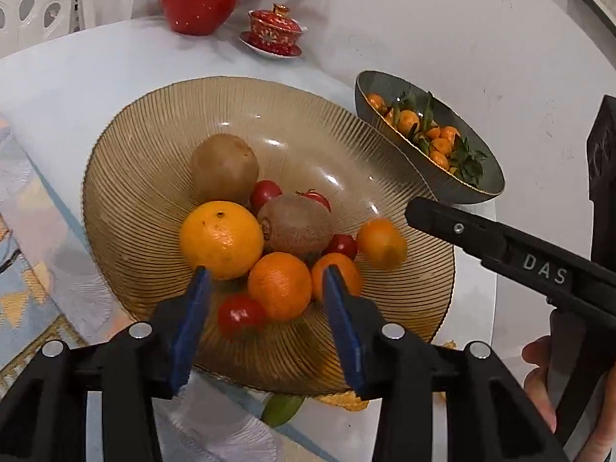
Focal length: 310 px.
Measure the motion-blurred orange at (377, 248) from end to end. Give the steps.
Physical span: about 3.5 cm
Endpoints: (366, 260), (398, 228)
Span in the image = sqrt((398 - 366)^2 + (260 - 228)^2) = 45 px
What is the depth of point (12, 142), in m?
0.21
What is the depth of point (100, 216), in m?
0.16
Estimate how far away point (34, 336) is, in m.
0.13
